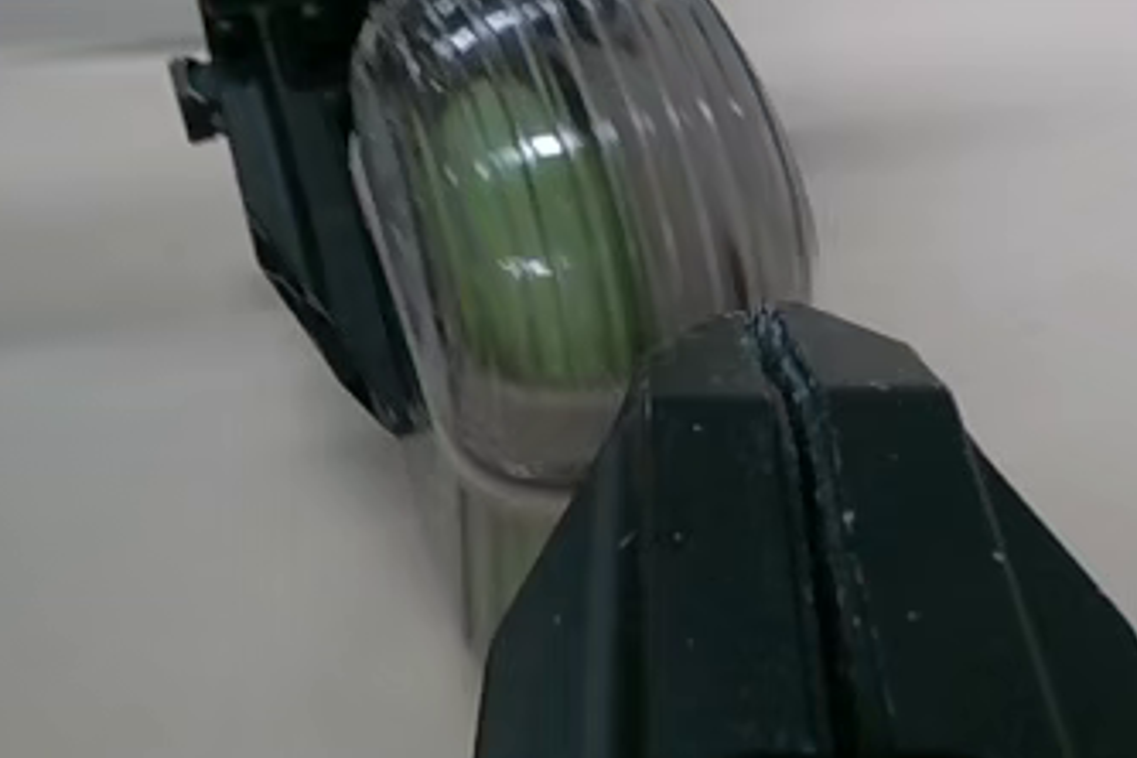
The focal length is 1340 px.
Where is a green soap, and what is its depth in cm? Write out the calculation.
Location: (524, 206)
Edges: (438, 264), (614, 209)
Size in the image = √((614 − 438)² + (264 − 209)²) = 184 px
True size ≈ 1.9 cm
Depth = focal length × true size ÷ size in the image = 1340 × 1.9 ÷ 184 = 13.8 cm
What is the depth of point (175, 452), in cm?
22.2
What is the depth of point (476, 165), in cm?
13.7
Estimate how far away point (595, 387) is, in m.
0.13
